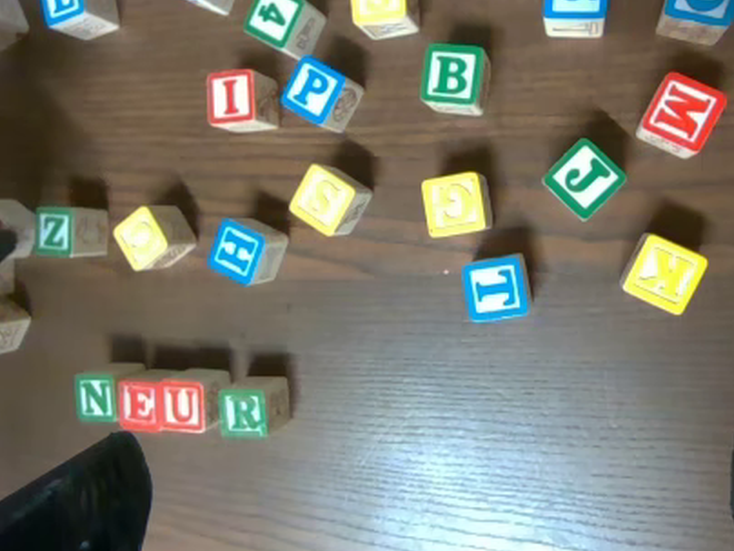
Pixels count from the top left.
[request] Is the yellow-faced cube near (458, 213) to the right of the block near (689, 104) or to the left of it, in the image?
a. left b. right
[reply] a
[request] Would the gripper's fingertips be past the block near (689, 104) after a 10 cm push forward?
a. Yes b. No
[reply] b
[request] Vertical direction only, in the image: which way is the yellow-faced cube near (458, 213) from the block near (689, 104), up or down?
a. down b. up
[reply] a
